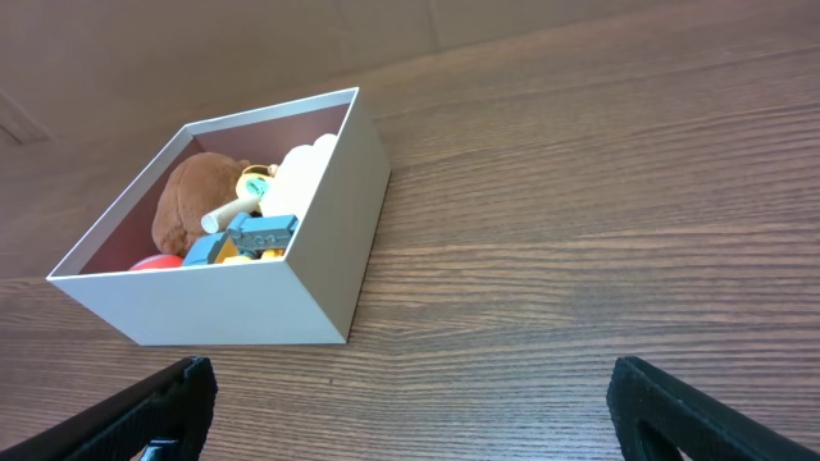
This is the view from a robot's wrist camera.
Need to know the nearer one: the box at <279, 301> or the brown plush at <200, 187>. Format: JSON
Answer:
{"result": "box"}
Please work out how wide the box at <279, 301> is. In meters, please. Format: JSON
Answer:
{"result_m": 0.217}
